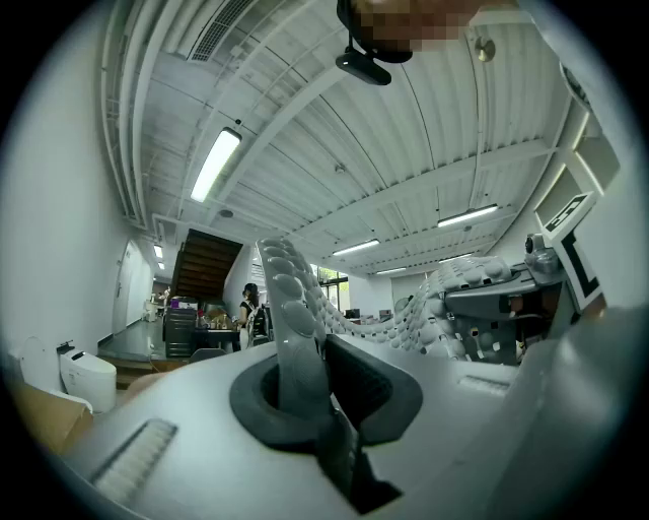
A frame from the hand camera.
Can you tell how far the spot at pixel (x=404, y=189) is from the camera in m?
about 1.80 m

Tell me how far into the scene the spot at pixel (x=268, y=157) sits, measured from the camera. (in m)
about 1.46 m

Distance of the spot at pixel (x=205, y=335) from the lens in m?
about 1.82 m

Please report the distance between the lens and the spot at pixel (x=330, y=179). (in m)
about 1.82 m

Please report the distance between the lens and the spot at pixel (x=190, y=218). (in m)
about 2.06 m

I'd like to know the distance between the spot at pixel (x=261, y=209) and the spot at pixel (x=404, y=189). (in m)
about 2.12 m

